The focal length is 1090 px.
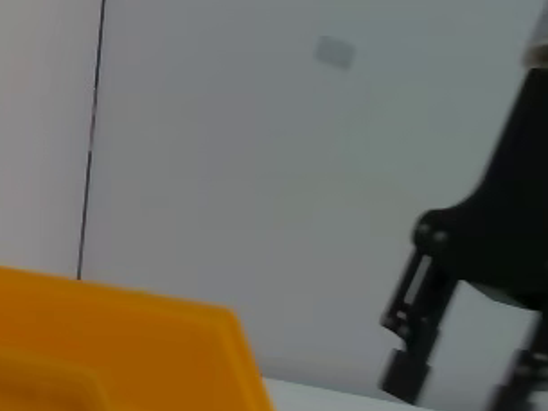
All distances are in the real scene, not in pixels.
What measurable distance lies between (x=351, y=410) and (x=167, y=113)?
10.98 inches

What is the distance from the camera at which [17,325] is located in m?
0.582

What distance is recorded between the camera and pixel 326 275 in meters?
0.867

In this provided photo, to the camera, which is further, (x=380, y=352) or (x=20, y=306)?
(x=380, y=352)

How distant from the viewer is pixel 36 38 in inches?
31.51

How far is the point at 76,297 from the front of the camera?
1.876 feet

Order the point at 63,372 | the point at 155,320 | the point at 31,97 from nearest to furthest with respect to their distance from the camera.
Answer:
the point at 63,372
the point at 155,320
the point at 31,97

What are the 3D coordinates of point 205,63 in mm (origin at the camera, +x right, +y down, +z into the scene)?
(-55, -114, 876)

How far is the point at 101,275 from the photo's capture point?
91.8 cm

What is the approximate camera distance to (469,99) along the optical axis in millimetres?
825

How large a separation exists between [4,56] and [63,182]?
5.61 inches

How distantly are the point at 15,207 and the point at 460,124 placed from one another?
13.31 inches

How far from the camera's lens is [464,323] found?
0.842m

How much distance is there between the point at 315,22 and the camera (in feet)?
2.785

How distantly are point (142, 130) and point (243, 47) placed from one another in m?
0.109

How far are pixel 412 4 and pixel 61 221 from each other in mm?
326

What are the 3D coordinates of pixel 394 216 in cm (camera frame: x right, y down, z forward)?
(9.4, 0.8, 84.8)

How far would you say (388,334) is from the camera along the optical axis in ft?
2.815

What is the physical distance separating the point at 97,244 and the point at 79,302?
349 mm

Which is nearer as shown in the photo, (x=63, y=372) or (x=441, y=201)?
(x=63, y=372)

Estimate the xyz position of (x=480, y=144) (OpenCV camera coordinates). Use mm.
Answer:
(157, -46, 826)

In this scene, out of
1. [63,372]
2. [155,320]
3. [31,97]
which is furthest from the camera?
[31,97]

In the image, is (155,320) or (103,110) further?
(103,110)
